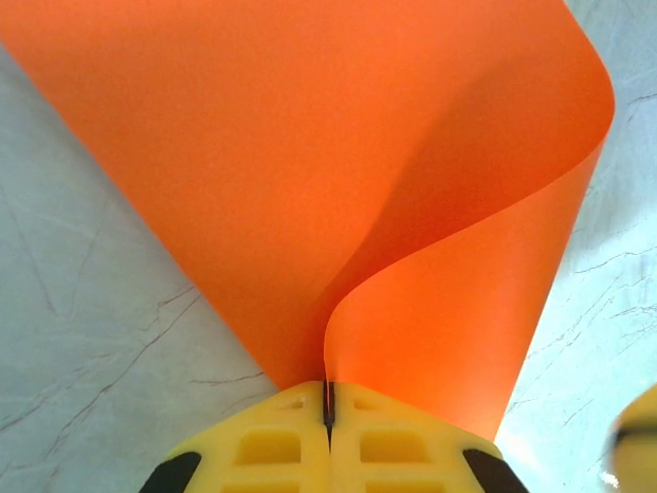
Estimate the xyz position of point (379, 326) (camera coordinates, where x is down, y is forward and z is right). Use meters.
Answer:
(0.018, 0.096, 0.012)

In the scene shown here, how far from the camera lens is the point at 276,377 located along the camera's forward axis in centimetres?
8.6

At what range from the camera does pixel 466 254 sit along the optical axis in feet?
0.34

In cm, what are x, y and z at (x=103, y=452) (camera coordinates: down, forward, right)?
(3.7, 7.3, -4.0)

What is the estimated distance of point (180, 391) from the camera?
0.255 feet

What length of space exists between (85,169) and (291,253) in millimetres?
37

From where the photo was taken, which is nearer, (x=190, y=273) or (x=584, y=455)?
(x=190, y=273)

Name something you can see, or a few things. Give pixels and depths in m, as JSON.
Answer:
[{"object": "paper plane", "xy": [311, 152], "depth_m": 0.078}]

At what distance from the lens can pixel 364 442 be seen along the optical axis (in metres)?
0.07

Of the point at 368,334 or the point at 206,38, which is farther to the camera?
the point at 368,334

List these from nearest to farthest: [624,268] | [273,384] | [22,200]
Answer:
1. [22,200]
2. [273,384]
3. [624,268]

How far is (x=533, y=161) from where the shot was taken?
109mm

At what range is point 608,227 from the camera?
0.439 feet

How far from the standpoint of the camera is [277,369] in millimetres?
86

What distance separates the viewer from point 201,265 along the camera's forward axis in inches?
2.89

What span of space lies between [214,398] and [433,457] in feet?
0.14

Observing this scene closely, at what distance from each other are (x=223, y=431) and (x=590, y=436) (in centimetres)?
16.3
